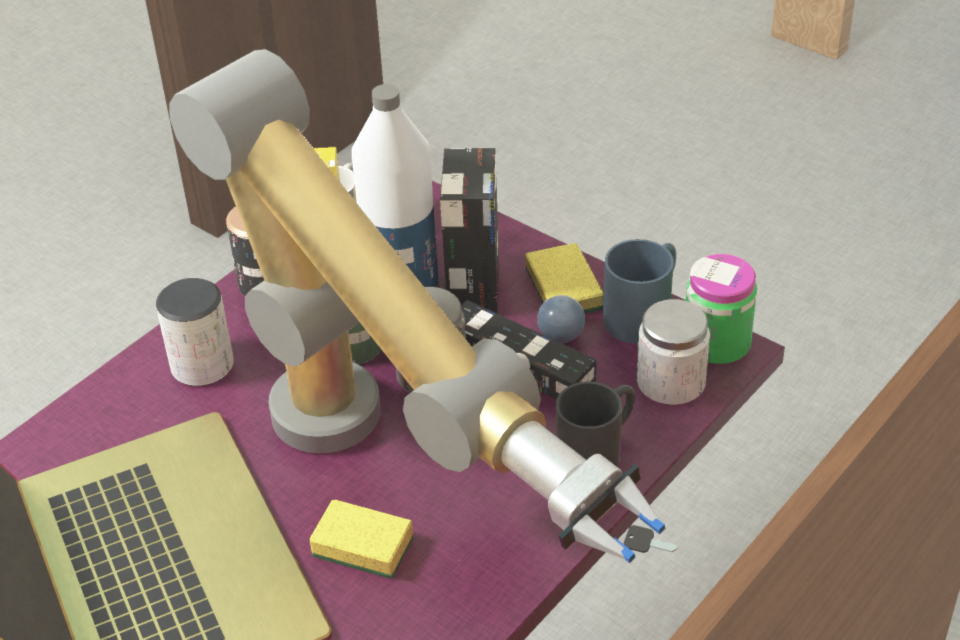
The sponge at [362, 539] closer than 0.79m to the lens? Nope.
Estimate how far the laptop at [150, 547] lies from the mug at [633, 295] in the physical scene. No need to be exact. Tell me briefly. About 0.6m.
Looking at this photo, is the mug at [633, 295] farther from the camera than point [7, 389]? Nope.
What is the depth value of point [434, 3]? No need to be exact. Tell me briefly. It's about 4.2m away.
Find the distance between the laptop at [150, 547] and the camera. No need to be exact. Tell me briefly. Somewhere near 1.6m.
Along the viewing direction, how far away is point [121, 627]? No need to be exact. Tell me briefly. Roughly 1.5m.
Need depth of point [879, 132] from the camera. No need to be exact. Tell me briefly. Somewhere near 3.7m.
depth from camera for point [797, 328]
No need to be exact. Tell me briefly. I'd estimate 3.2m.
